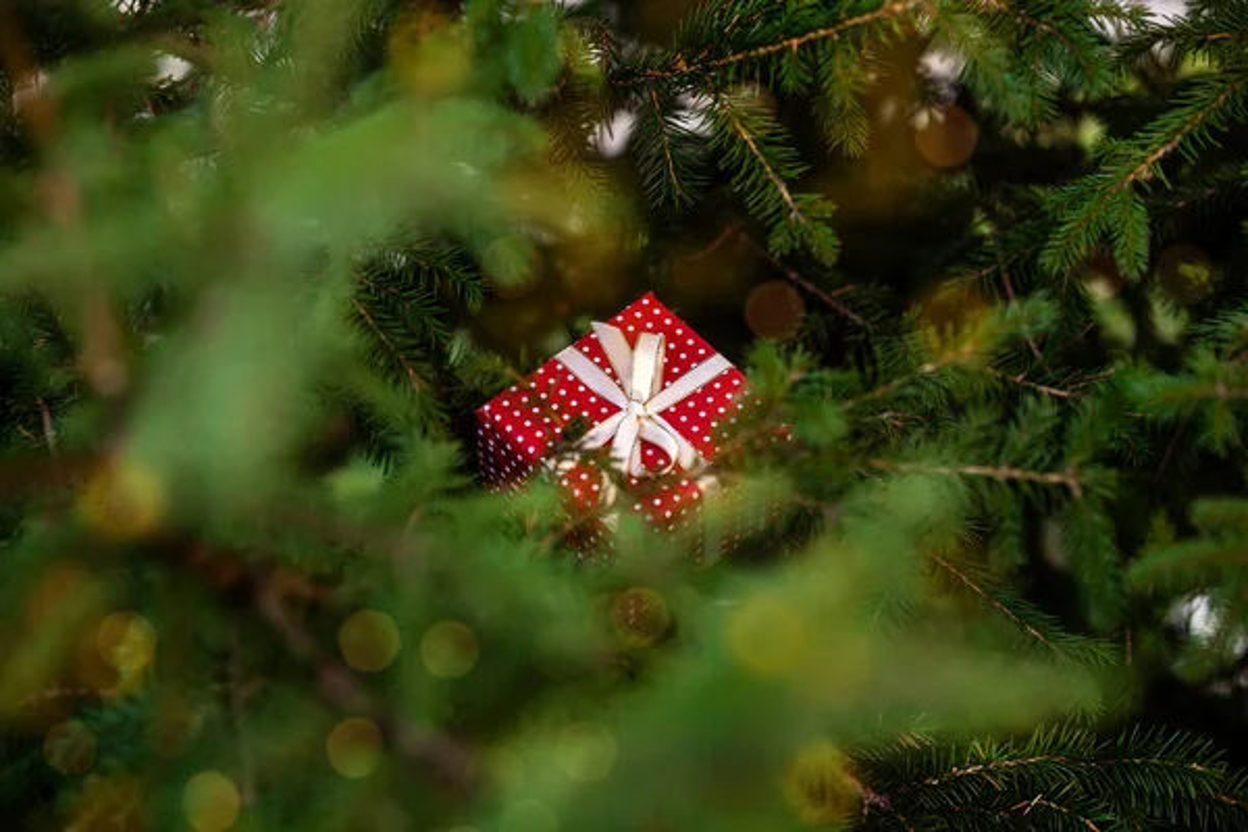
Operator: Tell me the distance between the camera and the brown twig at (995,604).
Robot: 0.612 m.
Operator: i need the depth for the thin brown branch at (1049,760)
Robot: 0.592 m.
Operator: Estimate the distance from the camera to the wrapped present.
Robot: 0.668 m.
